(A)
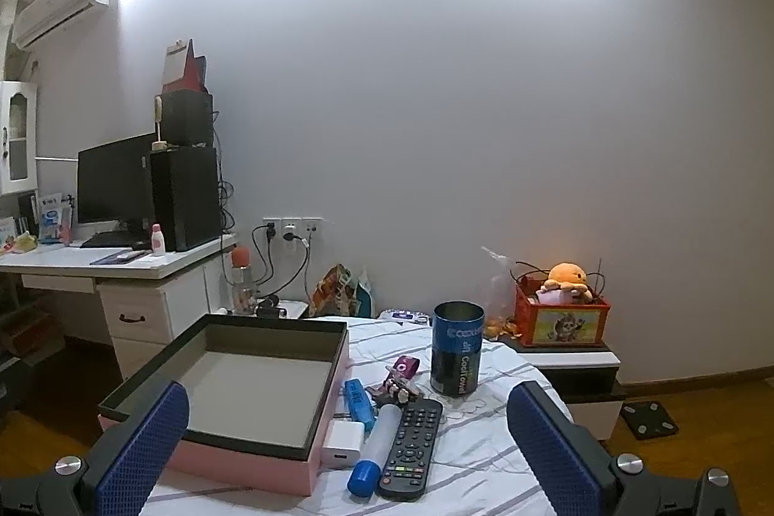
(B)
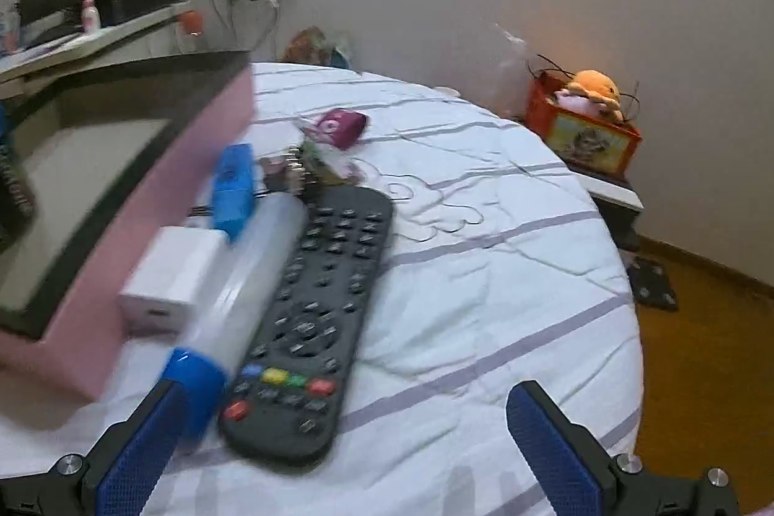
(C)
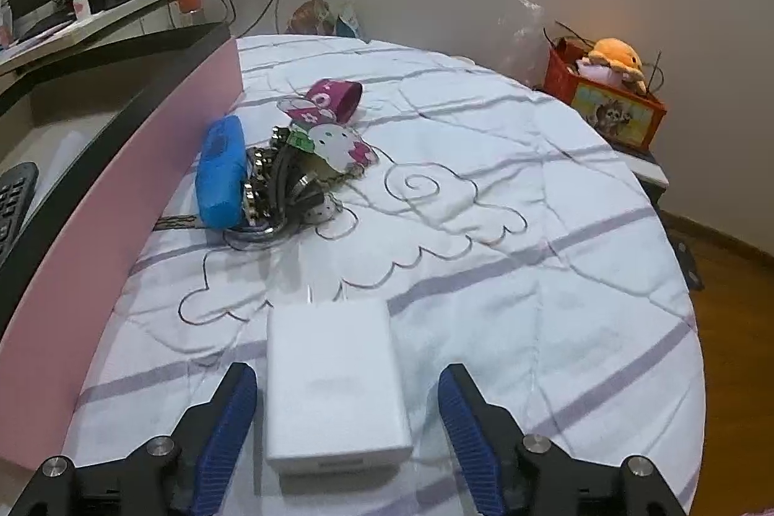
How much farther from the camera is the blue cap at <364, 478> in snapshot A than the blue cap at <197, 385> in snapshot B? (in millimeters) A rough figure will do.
179mm
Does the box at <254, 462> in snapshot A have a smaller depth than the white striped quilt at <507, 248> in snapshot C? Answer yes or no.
No
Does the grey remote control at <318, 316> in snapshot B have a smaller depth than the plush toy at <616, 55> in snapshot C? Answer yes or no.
Yes
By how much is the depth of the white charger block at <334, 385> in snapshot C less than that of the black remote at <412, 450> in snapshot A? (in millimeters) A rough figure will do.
248mm
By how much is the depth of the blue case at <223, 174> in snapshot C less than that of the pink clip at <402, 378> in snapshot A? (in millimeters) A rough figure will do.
304mm
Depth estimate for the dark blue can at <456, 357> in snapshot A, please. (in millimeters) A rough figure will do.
441mm
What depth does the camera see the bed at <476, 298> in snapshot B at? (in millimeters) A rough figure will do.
178mm
